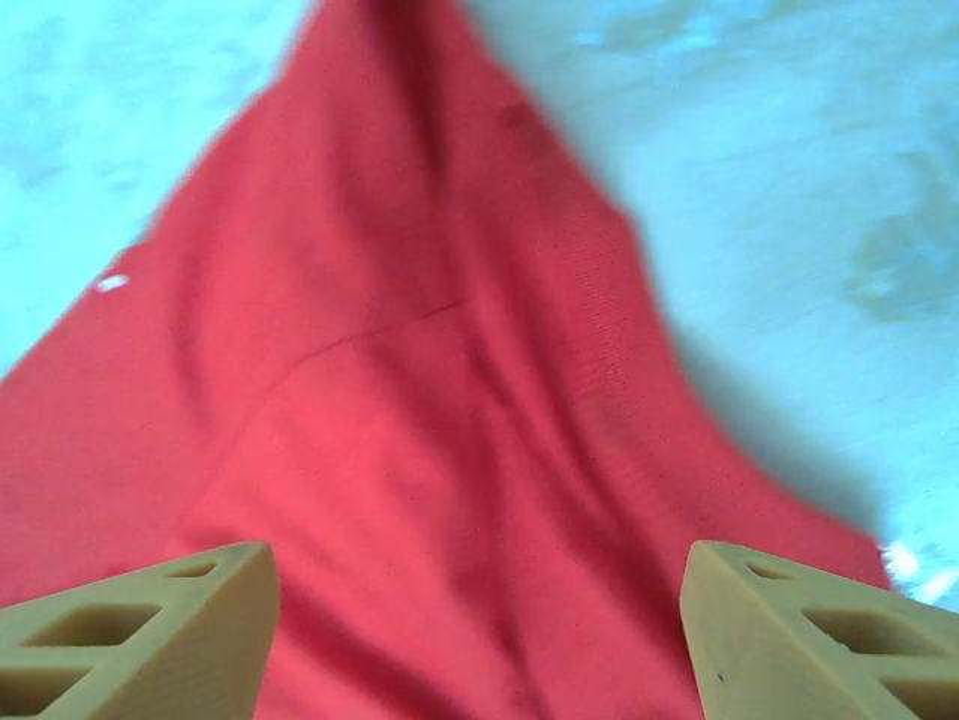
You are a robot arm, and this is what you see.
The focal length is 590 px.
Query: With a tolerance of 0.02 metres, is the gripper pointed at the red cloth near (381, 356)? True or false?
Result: False.
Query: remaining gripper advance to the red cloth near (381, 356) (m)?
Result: Approximately 0.086 metres.
